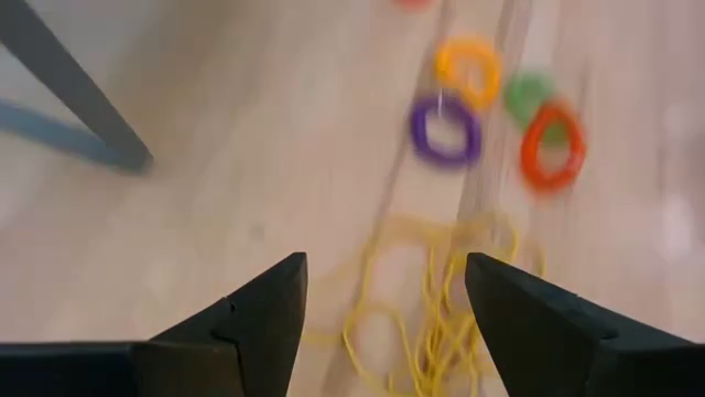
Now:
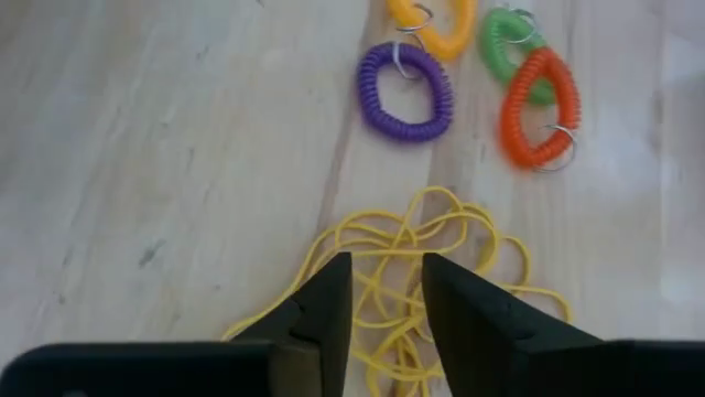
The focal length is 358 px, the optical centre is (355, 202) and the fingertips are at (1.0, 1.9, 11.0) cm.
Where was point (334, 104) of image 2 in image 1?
[391, 137]
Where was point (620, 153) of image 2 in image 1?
[626, 183]
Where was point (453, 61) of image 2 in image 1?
[484, 107]
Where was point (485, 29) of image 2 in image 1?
[510, 86]
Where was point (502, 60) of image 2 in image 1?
[524, 107]
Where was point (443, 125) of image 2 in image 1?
[476, 153]
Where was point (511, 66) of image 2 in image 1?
[531, 112]
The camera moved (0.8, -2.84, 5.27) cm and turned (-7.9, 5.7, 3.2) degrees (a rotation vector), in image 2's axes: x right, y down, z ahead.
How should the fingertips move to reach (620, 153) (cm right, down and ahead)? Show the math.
Same point in image 1: (626, 183)
Lens distortion: small
Corrected for the turn = (626, 183) rotated by (7.9, -5.7, -3.2) degrees = (575, 122)
Parallax in x = 575 - 620 = -45 px
Pixels from centre = 575 - 355 = 220 px
Depth = (focal length · move right - pixels from centre · move ahead) / parallax = (358 · 0.8 - 220 · 5.27) / (-45) = (286.4 - 1159.4) / (-45) = -873 / (-45) = 19.4 cm
Right of the camera ≈ 14.6 cm
Down from the camera ≈ -2.7 cm
Offset = (right, down, depth) - fingertips = (14.6, -2.7, 19.4) - (1.0, 1.9, 11.0) = (13.6, -4.6, 8.4) cm
If I closed now, would that point be between the fingertips? no
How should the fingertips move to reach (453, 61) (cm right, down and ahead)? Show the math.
Same point in image 1: (484, 107)
Lens distortion: small
Corrected for the turn = (484, 107) rotated by (7.9, -5.7, -3.2) degrees = (443, 49)
Parallax in y = 49 - 61 = -12 px
Pixels from centre = 49 - 202 = -153 px
Depth = (focal length · move down - pixels from centre · move ahead) / parallax = (358 · (-2.84) - (-153) · 5.27) / (-12) = (-1016.72 - (-806.31)) / (-12) = -210.41 / (-12) = 17.5 cm
Right of the camera = (x - centre x) · depth / focal length = (453 - 355) · 17.5 / 358 = 4.8 cm
Down from the camera = (y - centre y) · depth / focal length = (61 - 202) · 17.5 / 358 = -6.9 cm
Offset = (right, down, depth) - fingertips = (4.8, -6.9, 17.5) - (1.0, 1.9, 11.0) = (3.8, -8.8, 6.5) cm
If I closed now, would that point be between the fingertips? no
